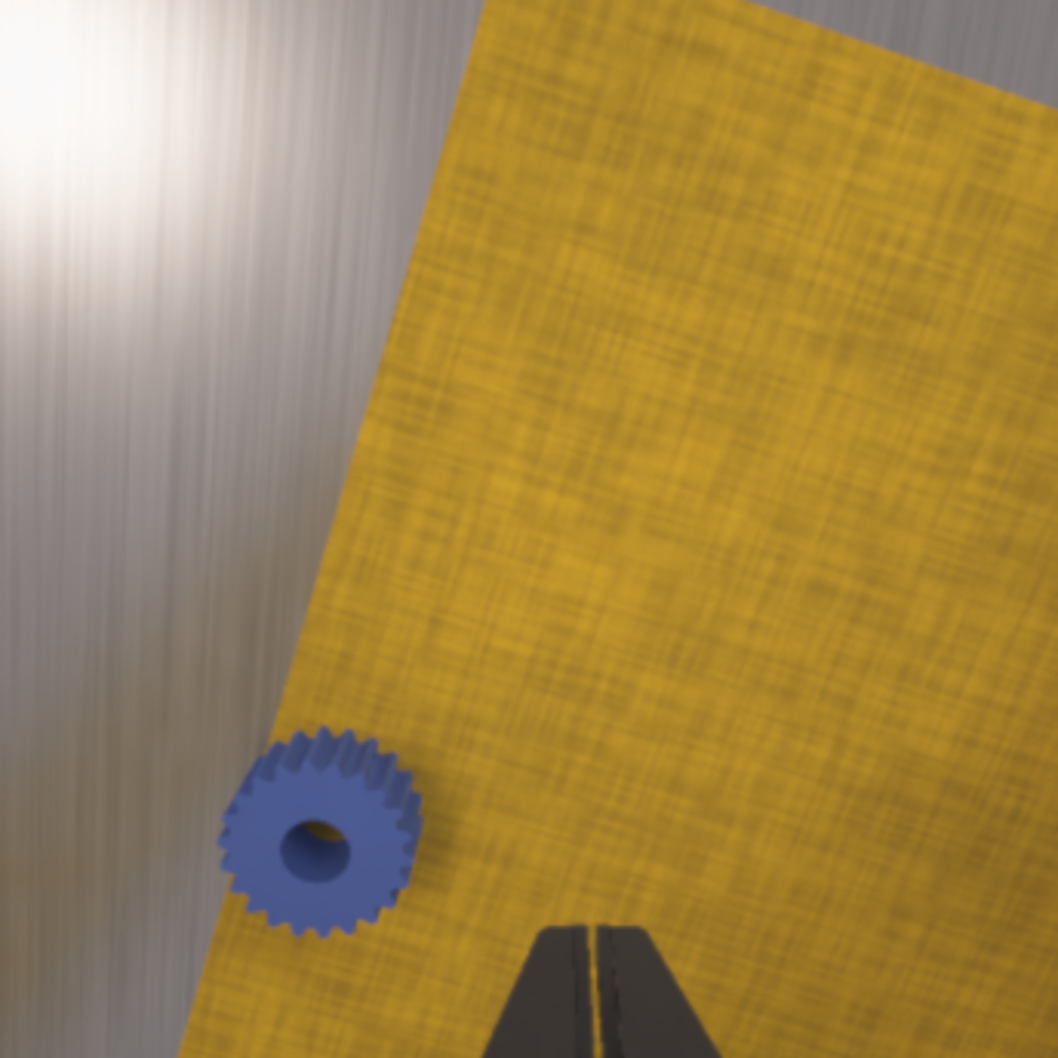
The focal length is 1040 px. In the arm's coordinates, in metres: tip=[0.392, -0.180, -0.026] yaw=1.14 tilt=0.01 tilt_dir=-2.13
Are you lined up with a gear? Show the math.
Gear: pixel (309, 862)
Going straight down, the gripper lands at: (578, 661)
Error right in the image: about -0.045 m
Error up in the image: about -0.032 m
Image right, in the arm's axes = (cos(yaw), sin(yaw)) = (cos(1.14), sin(1.14)) = (0.418, 0.909)
Image up, in the arm's axes = (-sin(yaw), cos(yaw)) = (-0.909, 0.418)
Move = error right * image right + error up * image up = -0.045 * (0.418, 0.909) + (-0.032) * (-0.909, 0.418) = (0.010, -0.054) m
Target = tip + move = (0.392, -0.180) + (0.010, -0.054) = (0.402, -0.234) m
Length of the move = sqrt(0.010^2 + (-0.054)^2) = 0.055 m
Lined up (within 0.02 m)? 0.055 >= 0.02, so no
